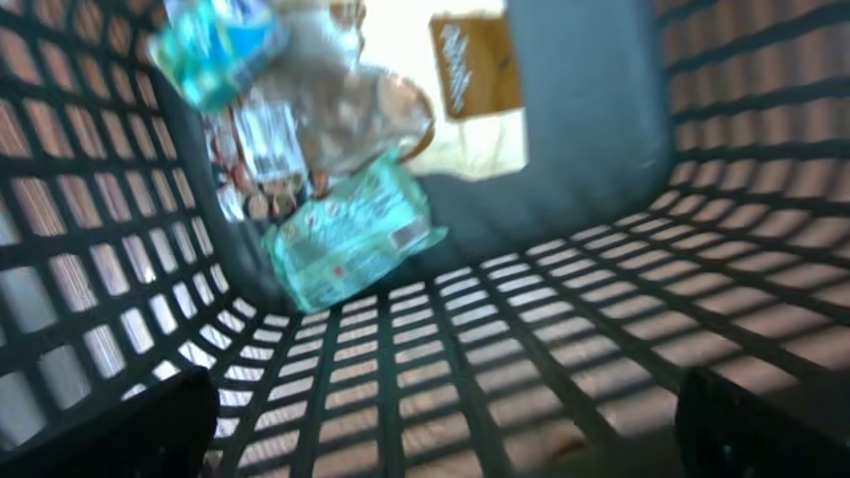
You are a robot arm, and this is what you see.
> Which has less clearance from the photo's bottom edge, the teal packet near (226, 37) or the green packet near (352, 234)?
The green packet.
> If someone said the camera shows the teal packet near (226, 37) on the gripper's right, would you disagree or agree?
Disagree.
